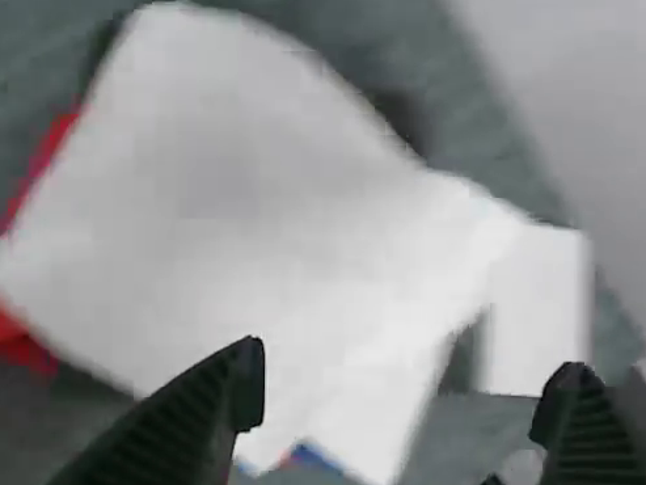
What is the distance between the camera and point (x=417, y=302)? Answer: 0.248 meters, roughly.
dist point (x=368, y=4) to point (x=417, y=302)? Answer: My estimate is 0.201 meters.
How far does the camera sit from point (x=431, y=157)? Answer: Approximately 0.364 meters.
how much deeper in the frame is point (x=368, y=4) than point (x=96, y=266) Answer: 0.146 meters farther.
How far does point (x=71, y=429) lie from the point of view of this shot? Answer: Roughly 0.277 meters from the viewpoint.
Checking: how far is point (x=286, y=414) from my camera right now? Answer: Looks like 0.236 meters.
